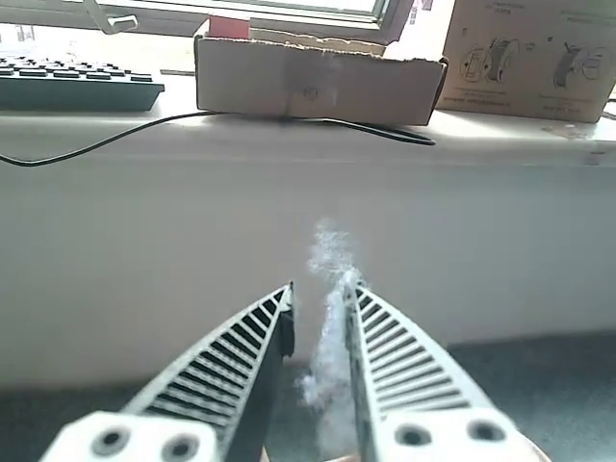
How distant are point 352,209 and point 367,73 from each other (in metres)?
0.125

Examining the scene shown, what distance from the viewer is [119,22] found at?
575 mm

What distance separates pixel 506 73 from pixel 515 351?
0.322 metres

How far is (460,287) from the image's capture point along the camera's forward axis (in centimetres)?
48.1

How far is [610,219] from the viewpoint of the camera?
470mm

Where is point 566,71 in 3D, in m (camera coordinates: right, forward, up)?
(0.241, 0.407, 0.149)

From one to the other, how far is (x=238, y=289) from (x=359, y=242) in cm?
12.5

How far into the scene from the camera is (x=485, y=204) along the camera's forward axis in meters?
0.421

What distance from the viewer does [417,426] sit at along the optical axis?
0.248 ft

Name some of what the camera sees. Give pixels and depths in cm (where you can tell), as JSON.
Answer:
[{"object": "keyboard", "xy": [72, 89], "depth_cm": 29.1}, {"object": "black cable", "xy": [115, 136]}, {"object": "white wall", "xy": [143, 250], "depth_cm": 37.3}, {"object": "cardboard box", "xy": [308, 87], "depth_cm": 31.1}]

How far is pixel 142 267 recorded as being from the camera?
15.02 inches

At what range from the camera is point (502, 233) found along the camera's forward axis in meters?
0.449

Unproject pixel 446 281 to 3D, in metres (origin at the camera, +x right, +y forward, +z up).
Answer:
(0.149, 0.471, -0.055)

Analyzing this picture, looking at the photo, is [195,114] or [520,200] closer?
[195,114]

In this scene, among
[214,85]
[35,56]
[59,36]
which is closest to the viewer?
[214,85]

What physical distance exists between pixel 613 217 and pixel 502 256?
12.7 cm

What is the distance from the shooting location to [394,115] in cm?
33.2

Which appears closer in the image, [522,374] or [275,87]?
[275,87]
